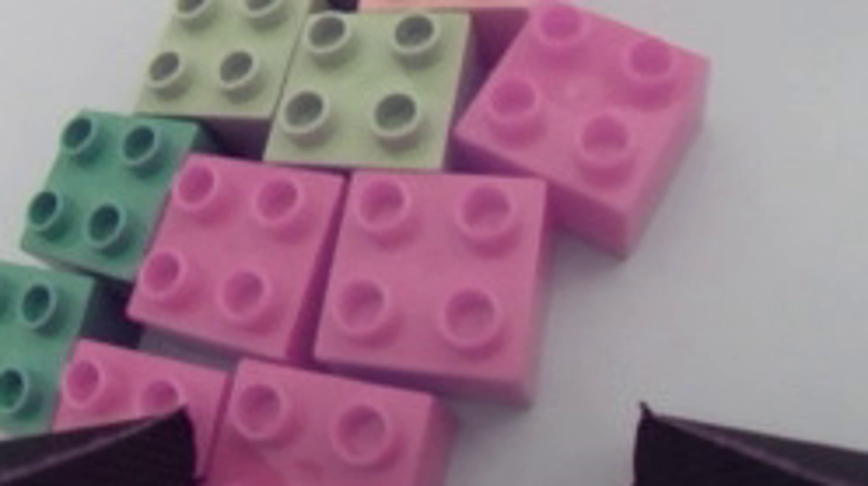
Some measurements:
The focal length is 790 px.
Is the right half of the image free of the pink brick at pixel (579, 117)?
no
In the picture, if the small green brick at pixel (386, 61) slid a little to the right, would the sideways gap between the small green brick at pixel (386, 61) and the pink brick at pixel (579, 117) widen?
no
